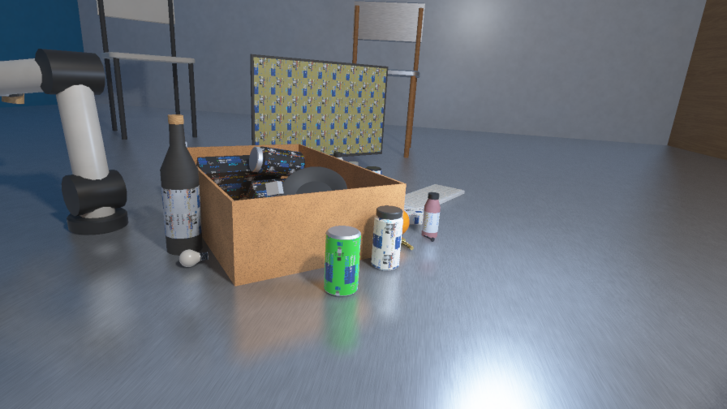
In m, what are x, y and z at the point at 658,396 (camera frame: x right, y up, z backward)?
(0.408, -0.265, -0.570)

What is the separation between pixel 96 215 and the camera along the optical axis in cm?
100.3

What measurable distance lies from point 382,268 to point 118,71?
6.776ft

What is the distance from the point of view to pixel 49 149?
1920 millimetres

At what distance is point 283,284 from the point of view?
0.812 m

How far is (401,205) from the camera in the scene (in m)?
0.967

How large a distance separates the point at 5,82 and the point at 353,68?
3.518ft

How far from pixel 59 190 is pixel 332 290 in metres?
1.087

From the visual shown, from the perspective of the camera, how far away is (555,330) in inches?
28.02

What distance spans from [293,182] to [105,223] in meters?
0.462

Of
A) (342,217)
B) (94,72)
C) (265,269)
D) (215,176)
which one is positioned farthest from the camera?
(215,176)

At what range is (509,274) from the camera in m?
0.917

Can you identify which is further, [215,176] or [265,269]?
[215,176]

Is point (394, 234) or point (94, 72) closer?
point (394, 234)

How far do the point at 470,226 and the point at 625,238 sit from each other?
0.450 meters

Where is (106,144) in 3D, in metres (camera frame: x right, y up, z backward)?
(-1.323, 0.307, -2.123)

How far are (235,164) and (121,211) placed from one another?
311 mm

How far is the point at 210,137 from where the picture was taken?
8.409 feet

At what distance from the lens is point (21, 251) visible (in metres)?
0.881

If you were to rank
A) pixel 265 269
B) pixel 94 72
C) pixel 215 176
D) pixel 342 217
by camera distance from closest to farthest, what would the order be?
pixel 265 269
pixel 342 217
pixel 94 72
pixel 215 176

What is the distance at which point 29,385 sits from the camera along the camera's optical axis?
520 mm

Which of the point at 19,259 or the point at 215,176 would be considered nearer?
the point at 19,259

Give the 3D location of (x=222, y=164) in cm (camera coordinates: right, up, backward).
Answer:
(-39.2, 11.2, -114.8)
